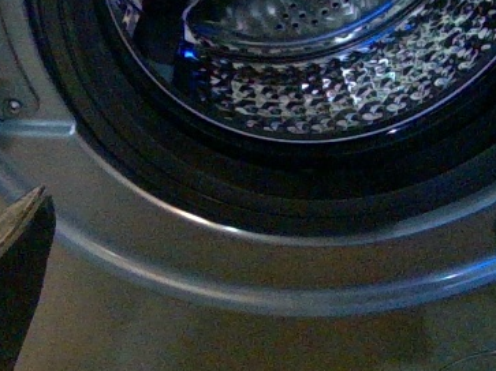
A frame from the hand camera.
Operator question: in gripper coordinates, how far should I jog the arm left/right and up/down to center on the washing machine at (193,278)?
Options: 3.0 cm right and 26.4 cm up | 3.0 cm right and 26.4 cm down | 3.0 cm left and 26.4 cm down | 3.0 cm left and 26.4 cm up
3.0 cm left and 26.4 cm down
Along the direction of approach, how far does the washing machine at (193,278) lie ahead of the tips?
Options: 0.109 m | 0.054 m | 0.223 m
0.223 m
